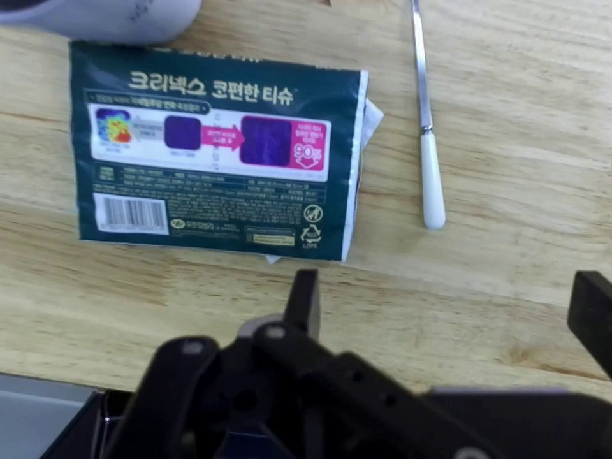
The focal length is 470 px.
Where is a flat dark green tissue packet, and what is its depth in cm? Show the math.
Location: (217, 213)
Endpoints: (71, 139), (359, 170)
Size in pixels = √((359 − 71)² + (170 − 139)²) = 290 px
Physical size ≈ 16.0 cm
Depth = focal length × physical size ÷ size in pixels = 470 × 16.0 ÷ 290 = 25.9 cm
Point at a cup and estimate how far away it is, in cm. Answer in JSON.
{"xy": [122, 20], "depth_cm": 20.1}
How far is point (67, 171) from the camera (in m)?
0.288
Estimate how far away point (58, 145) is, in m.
0.283
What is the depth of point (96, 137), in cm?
25.7
